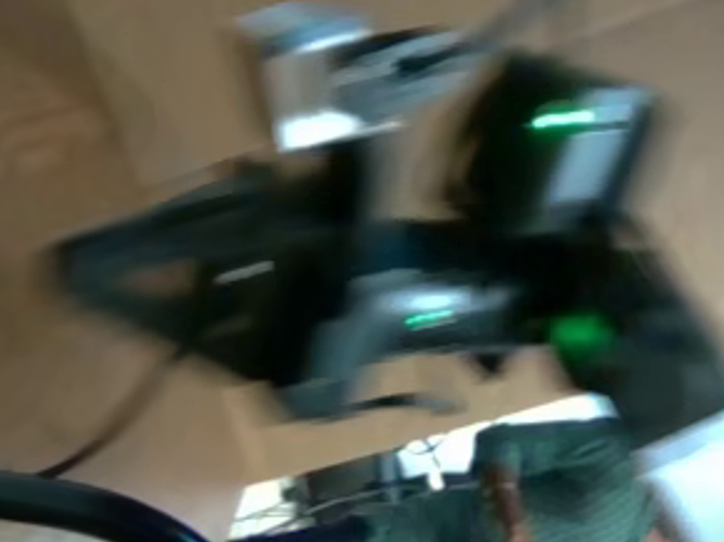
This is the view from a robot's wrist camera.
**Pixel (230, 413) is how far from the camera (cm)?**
104.8

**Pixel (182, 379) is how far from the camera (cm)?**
92.5

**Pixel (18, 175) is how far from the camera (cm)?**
69.3

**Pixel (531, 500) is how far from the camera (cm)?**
154.4

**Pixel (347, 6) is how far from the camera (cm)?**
91.6

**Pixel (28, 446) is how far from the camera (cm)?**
57.7

